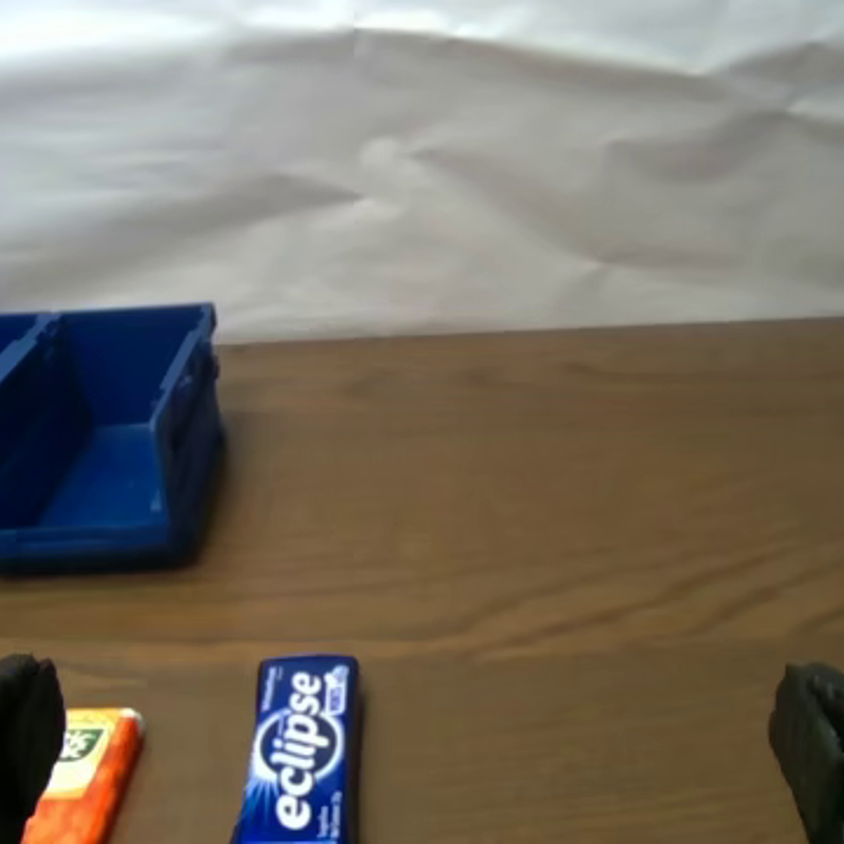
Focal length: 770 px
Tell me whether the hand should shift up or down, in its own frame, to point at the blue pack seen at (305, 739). down
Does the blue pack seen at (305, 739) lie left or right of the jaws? left
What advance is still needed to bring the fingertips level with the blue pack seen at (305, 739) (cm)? 10.9cm
